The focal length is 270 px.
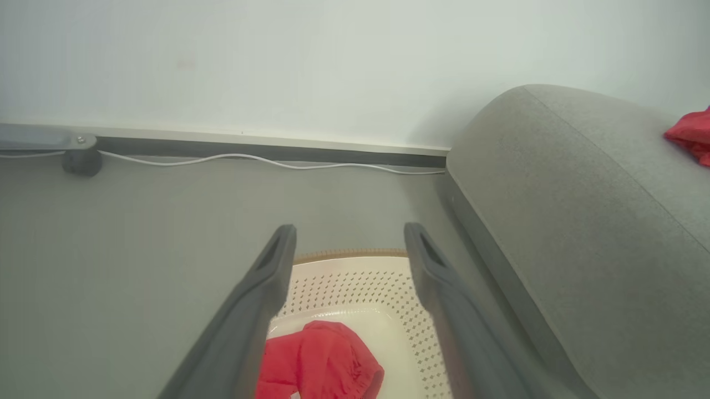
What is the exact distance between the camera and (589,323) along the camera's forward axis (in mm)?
370

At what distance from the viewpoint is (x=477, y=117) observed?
60.0 cm

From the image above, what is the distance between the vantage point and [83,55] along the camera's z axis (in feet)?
1.394

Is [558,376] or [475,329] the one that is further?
[558,376]

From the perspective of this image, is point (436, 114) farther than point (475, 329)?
Yes

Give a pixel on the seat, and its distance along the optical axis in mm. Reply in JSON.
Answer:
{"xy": [560, 210], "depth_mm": 415}

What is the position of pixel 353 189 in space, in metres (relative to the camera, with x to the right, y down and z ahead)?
(-0.006, -0.058, 0.704)

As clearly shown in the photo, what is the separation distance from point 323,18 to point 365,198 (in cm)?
39.0

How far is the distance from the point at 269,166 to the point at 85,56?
377 mm

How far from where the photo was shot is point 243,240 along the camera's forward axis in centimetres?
52.4

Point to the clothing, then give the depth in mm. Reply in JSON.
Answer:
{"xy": [316, 368], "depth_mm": 339}

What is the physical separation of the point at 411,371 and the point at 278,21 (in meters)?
0.634

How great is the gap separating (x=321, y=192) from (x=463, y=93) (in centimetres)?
43.5

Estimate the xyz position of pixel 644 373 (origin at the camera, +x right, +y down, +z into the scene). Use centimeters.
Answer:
(35.8, 20.3, 31.1)

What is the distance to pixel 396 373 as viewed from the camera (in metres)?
0.431

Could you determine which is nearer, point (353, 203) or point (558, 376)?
point (558, 376)

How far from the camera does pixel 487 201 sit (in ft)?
1.799

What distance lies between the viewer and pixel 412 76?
0.607 m

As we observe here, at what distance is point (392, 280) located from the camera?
44.5 centimetres
